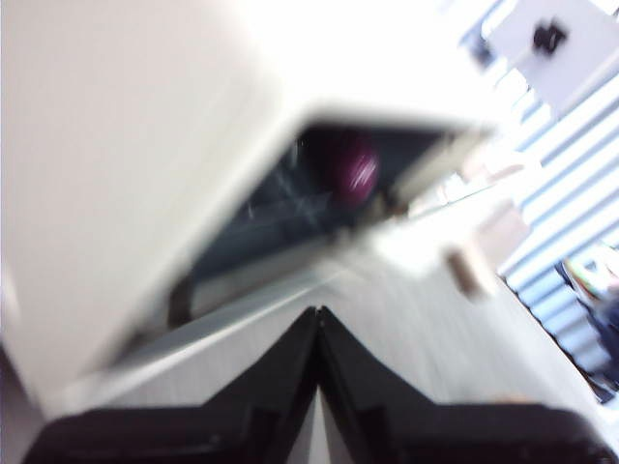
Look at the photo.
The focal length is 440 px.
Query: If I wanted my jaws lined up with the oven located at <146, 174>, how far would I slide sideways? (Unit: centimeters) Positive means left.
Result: +4.9
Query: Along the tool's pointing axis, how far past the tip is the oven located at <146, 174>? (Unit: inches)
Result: 0.6
